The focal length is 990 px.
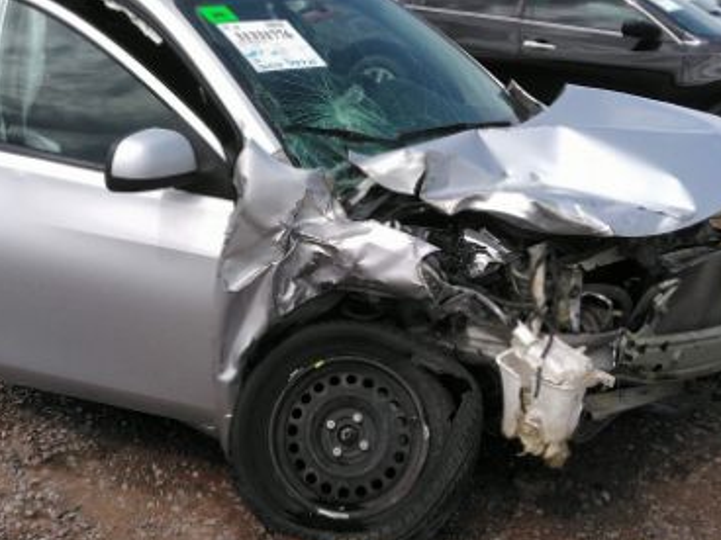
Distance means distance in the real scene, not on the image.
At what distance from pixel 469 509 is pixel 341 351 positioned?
2.68ft

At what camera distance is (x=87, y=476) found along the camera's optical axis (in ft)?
11.1

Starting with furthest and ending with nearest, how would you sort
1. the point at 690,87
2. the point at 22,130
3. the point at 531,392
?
the point at 690,87 → the point at 22,130 → the point at 531,392

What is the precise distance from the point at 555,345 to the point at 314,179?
0.82 m

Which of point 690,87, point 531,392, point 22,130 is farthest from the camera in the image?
point 690,87

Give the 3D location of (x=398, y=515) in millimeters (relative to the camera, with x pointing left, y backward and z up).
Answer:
(-108, -2863, -704)

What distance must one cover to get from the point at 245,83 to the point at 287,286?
2.24 ft

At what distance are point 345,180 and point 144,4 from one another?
2.89ft

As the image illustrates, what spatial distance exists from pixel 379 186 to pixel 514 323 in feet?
1.89

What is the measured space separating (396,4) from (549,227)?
1.83m

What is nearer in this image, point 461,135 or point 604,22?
point 461,135

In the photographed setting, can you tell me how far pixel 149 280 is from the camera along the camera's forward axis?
9.71ft

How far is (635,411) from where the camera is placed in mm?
3895

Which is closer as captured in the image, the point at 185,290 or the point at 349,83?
the point at 185,290

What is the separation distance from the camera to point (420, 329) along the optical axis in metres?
2.90

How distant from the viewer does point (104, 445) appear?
11.7ft

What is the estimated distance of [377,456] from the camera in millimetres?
2913

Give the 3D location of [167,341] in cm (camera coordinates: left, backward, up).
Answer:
(59, -300, -22)

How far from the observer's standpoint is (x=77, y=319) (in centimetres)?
310

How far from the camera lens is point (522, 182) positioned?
3.02 m

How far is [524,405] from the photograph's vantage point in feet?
9.08

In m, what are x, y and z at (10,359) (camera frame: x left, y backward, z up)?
(1.17, -3.26, -0.30)

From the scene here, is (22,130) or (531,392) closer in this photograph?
(531,392)
